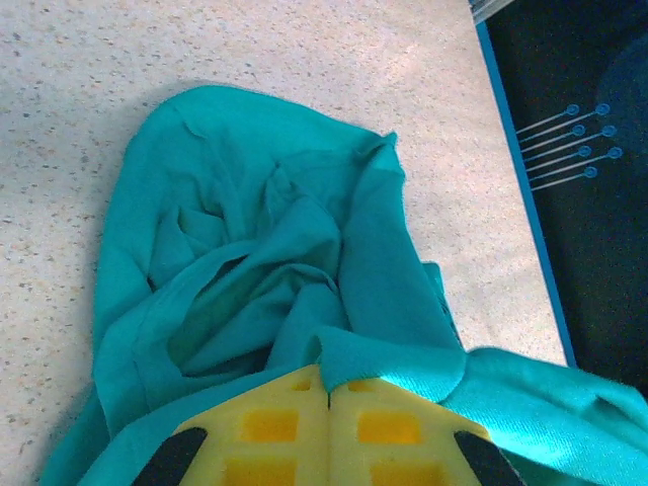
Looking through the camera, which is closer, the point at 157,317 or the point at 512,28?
the point at 157,317

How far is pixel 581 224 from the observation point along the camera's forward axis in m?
0.659

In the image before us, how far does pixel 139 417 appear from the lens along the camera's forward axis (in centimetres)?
20.6

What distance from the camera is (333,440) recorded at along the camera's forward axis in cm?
6.1

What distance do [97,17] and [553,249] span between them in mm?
727

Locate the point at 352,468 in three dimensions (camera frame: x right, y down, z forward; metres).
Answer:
(0.004, 0.032, 0.055)

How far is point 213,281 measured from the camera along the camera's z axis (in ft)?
0.857

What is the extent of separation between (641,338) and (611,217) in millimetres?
195

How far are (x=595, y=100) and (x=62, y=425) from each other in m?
0.788

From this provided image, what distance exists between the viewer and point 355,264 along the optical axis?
0.929ft

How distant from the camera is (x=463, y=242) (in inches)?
20.39

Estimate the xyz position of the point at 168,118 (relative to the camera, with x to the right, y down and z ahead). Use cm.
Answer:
(-11.1, -8.8, 28.0)

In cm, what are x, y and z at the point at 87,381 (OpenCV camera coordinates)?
(-14.0, 8.2, 23.0)

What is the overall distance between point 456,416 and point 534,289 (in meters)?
0.636

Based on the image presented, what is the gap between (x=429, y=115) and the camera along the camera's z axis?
532 millimetres

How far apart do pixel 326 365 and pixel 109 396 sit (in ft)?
0.561

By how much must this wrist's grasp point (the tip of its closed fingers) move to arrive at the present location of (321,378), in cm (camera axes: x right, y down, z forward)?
(-0.2, -0.6, -1.2)

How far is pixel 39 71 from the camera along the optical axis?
249 mm

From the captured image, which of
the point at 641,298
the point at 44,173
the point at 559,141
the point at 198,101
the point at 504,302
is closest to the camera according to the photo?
the point at 44,173

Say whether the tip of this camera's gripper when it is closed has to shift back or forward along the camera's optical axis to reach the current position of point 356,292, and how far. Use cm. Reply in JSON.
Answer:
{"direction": "forward", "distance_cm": 16.9}

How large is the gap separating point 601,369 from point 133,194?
0.753m

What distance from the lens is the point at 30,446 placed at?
208 mm

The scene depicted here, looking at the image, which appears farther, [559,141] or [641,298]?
[559,141]

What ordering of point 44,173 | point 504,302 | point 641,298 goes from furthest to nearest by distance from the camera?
point 641,298, point 504,302, point 44,173

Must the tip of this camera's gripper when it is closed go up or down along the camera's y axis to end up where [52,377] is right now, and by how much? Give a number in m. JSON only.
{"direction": "down", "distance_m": 0.042}

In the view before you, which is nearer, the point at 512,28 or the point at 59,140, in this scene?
the point at 59,140

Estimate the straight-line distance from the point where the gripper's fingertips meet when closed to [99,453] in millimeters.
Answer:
186
